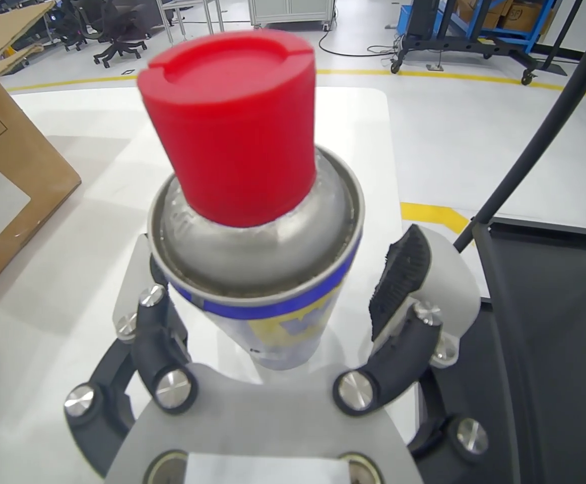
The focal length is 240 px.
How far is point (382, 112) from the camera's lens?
368 mm

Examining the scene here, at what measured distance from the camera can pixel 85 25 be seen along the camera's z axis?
2209 mm

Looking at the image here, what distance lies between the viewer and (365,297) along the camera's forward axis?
8.51 inches

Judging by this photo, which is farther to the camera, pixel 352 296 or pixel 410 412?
pixel 352 296

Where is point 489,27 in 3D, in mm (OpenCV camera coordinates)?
(1802, -1925, 1996)

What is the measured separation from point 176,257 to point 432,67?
2.567 m

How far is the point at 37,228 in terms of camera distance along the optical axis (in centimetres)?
26.3

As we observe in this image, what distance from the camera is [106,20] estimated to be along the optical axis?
221.1cm

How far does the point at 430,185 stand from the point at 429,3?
5.396ft

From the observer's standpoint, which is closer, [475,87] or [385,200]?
[385,200]

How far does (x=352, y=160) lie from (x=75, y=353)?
35.3cm

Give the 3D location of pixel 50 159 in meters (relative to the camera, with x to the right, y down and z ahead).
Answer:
(-0.303, -0.101, 0.257)

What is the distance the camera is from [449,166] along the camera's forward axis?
1225mm

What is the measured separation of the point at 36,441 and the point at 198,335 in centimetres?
14.4

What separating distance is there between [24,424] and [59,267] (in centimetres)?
14.7

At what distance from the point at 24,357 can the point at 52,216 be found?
0.588 feet

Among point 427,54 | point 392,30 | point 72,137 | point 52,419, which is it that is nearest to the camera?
point 52,419

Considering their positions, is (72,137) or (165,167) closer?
(165,167)

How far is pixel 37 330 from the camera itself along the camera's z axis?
20.2 cm

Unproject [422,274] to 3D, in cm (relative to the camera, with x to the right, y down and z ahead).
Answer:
(3.8, 1.0, 7.6)

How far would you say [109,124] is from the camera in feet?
1.252

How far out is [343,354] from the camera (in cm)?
19.3

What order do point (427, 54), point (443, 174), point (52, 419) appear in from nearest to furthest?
point (52, 419)
point (443, 174)
point (427, 54)
